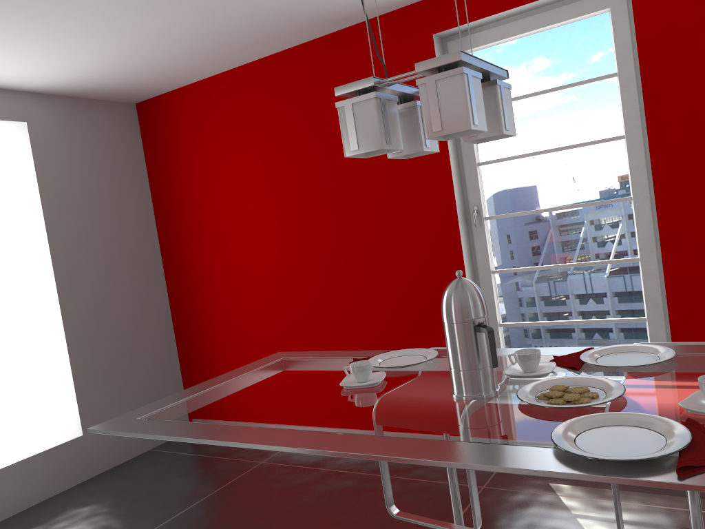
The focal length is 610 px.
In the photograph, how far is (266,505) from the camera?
3.29 metres

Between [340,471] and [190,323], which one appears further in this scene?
[190,323]

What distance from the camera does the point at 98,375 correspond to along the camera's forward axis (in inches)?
167

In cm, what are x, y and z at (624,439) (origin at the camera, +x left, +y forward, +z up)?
(-45, 102, -29)

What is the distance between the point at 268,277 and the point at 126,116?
1714mm

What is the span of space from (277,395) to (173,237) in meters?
3.30

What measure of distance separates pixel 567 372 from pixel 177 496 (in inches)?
112

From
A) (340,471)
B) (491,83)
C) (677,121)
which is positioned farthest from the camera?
(340,471)

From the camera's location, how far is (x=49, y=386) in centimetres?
424

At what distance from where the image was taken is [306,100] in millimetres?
3875

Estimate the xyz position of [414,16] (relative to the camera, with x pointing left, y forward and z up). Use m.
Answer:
(-0.35, 3.42, 1.39)

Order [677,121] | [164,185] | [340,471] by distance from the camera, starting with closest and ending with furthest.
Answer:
[677,121], [340,471], [164,185]

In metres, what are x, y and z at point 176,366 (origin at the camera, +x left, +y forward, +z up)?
(1.39, 4.82, -0.81)

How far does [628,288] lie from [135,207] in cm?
345

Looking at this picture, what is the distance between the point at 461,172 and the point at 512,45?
0.73 metres

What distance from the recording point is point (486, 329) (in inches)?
51.4

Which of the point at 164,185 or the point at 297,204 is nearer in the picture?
the point at 297,204

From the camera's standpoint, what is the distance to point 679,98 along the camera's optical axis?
9.17 feet

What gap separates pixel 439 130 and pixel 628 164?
7.17 ft

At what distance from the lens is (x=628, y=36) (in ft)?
9.74

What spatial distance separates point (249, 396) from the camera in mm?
1681

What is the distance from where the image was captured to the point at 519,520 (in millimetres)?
2755

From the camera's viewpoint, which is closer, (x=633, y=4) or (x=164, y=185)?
(x=633, y=4)
